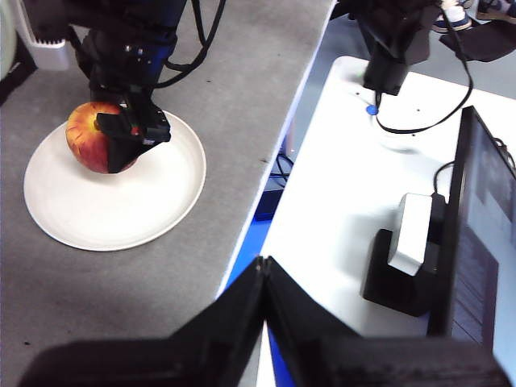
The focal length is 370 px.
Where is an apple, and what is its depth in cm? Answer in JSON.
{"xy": [89, 144], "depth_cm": 37.7}
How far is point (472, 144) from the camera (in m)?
0.35
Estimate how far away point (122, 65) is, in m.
0.34
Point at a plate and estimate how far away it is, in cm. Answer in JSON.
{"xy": [89, 210], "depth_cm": 42.0}
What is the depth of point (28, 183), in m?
0.41
